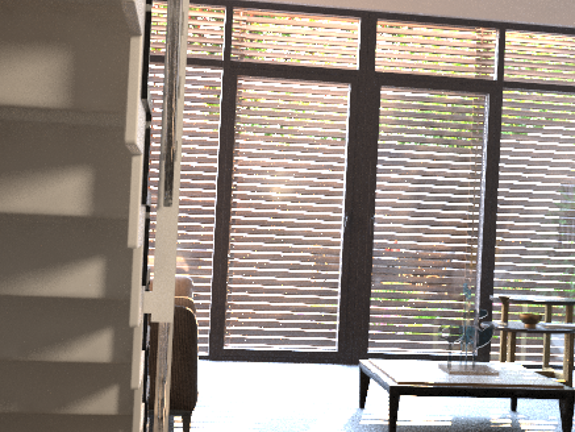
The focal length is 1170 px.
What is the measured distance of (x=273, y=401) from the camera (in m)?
7.45

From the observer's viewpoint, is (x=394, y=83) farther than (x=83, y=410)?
Yes

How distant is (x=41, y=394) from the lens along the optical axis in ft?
9.98

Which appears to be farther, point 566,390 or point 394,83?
point 394,83

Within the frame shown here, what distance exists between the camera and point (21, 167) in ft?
7.12

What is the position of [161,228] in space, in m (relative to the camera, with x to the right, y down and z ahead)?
(-0.29, 0.03, 2.76)

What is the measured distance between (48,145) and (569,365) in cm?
704

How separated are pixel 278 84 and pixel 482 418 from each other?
12.0 ft

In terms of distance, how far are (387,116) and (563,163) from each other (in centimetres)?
158

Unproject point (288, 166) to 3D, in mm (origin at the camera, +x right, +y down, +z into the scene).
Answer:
(15, -405, 9600)

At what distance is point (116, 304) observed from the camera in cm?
277

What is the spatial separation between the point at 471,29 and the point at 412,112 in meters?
0.88

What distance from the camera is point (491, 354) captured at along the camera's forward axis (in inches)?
384

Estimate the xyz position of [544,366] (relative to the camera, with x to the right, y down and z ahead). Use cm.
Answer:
(211, 124, 943)

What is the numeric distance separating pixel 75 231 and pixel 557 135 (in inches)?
310

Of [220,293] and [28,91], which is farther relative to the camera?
[220,293]

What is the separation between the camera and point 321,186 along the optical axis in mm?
9626

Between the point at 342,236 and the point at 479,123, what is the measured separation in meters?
1.52

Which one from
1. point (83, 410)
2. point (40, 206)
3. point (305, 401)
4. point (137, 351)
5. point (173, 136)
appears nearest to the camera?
point (40, 206)

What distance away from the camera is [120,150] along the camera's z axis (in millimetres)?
2186

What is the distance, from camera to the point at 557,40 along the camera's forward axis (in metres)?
9.81

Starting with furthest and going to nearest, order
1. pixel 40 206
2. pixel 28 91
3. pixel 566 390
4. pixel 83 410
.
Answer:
pixel 566 390, pixel 83 410, pixel 40 206, pixel 28 91

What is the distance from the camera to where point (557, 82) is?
981cm
